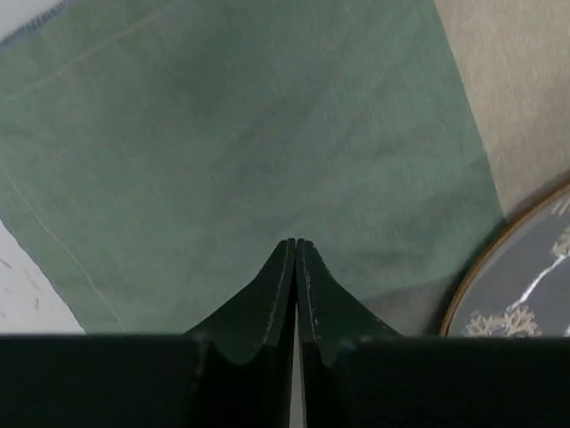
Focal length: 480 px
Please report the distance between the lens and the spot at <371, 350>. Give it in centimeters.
About 3.3cm
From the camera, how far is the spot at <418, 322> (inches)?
About 7.6in
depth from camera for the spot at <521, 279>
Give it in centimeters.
About 17.6cm
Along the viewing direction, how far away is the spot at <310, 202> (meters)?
About 0.192m
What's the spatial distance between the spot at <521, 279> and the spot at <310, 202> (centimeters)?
About 8.5cm
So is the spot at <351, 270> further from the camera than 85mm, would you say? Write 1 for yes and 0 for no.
1
